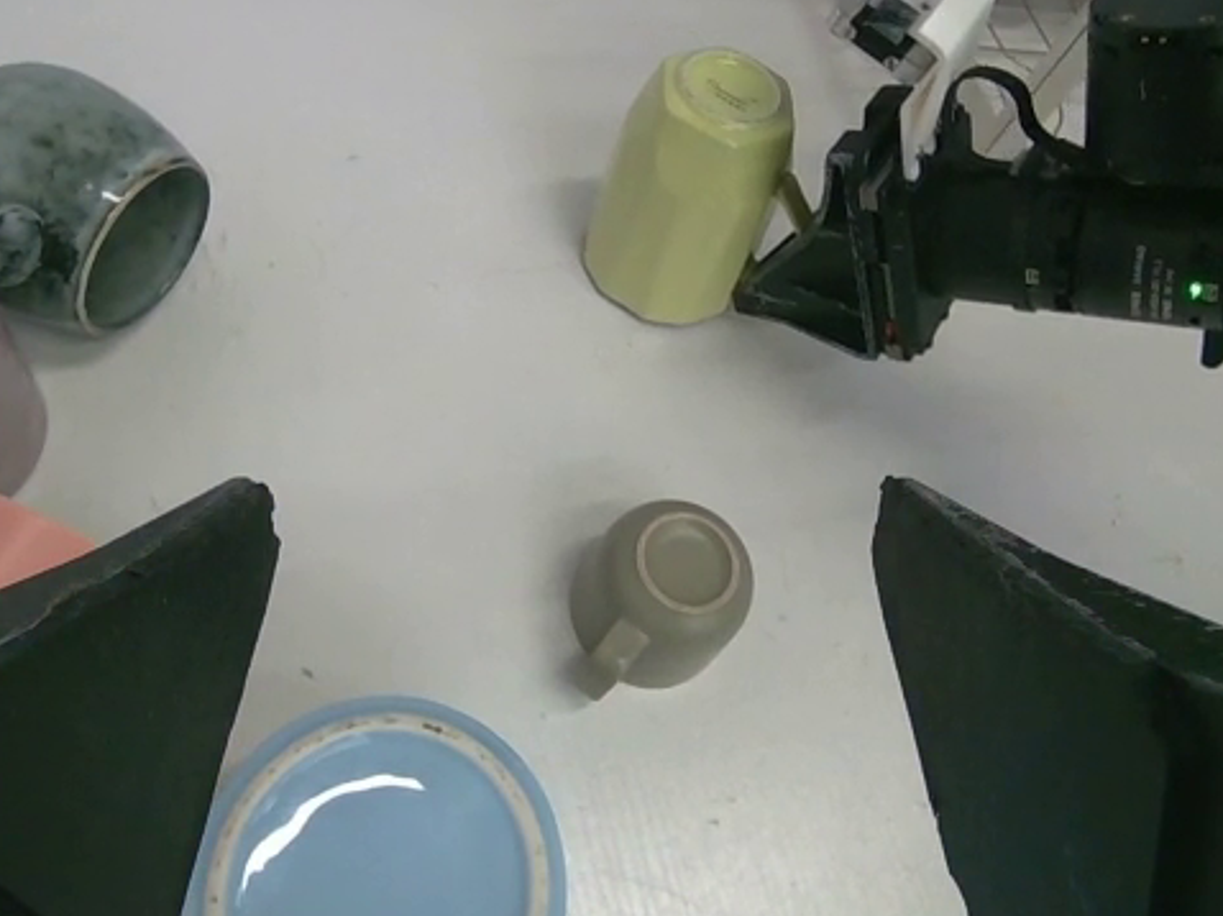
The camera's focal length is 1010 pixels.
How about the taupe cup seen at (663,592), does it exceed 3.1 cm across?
yes
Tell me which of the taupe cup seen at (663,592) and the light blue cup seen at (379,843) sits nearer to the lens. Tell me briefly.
Should be the light blue cup.
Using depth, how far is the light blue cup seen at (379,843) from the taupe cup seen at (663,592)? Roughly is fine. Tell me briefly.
Roughly 13 cm.
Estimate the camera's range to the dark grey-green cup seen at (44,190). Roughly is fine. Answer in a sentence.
It's roughly 35 cm from the lens.
